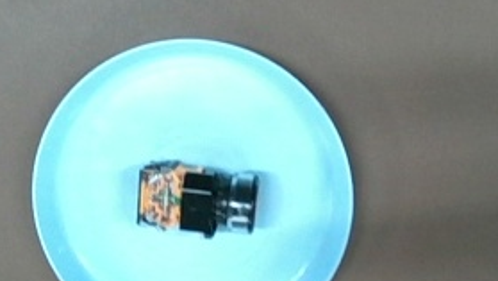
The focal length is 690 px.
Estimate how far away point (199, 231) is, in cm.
38.9
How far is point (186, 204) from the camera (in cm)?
38.5
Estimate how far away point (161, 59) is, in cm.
39.2
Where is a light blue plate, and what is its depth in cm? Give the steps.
Location: (216, 104)
Edge pixels: (33, 195), (352, 195)
Size in pixels = 352 - 33 = 319 px
Physical size ≈ 18.5 cm
Depth = focal length · physical size / size in pixels = 690 · 18.5 / 319 = 40.0 cm
